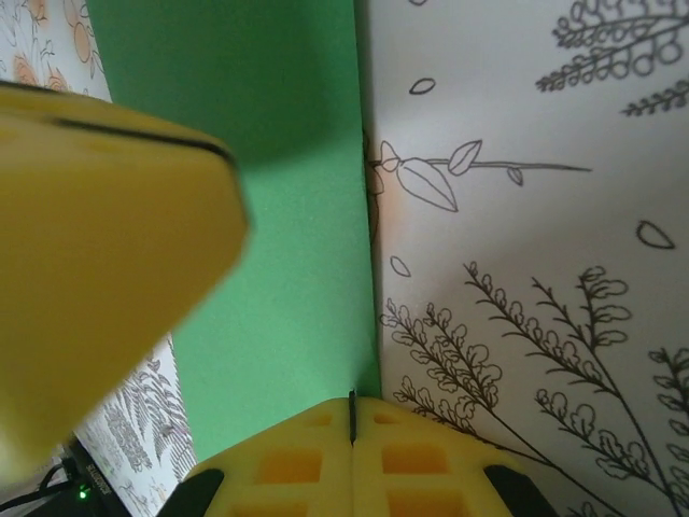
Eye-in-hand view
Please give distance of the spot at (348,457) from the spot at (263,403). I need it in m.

0.061 m

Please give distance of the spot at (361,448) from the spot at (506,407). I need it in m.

0.025 m

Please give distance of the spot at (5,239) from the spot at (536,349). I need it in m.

0.065 m

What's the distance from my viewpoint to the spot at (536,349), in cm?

6.2 cm

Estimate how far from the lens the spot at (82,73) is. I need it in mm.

143 mm

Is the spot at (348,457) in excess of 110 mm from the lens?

no

